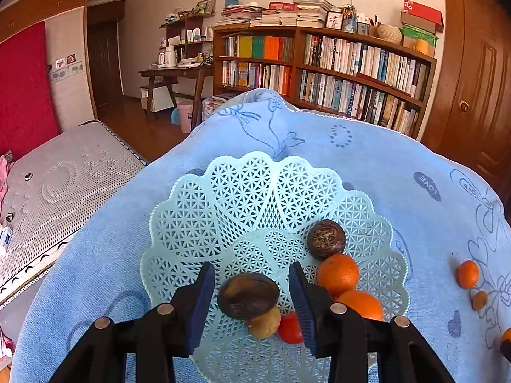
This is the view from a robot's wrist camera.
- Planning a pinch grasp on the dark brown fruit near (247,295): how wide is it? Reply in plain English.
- The dark brown fruit near (247,295) measures 1.6 inches across.
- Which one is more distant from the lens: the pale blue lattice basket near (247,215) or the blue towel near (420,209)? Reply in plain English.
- Of the pale blue lattice basket near (247,215) and the blue towel near (420,209), the one sitting further away is the blue towel.
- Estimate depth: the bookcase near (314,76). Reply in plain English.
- From the viewpoint of this photo, the bookcase near (314,76) is 45.0 inches away.
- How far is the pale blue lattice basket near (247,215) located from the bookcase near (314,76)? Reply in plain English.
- As the crow flies, the pale blue lattice basket near (247,215) to the bookcase near (314,76) is 52.4 inches.
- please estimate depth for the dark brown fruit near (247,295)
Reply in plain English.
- Relative to the camera, the dark brown fruit near (247,295) sits at a depth of 5.2 inches.
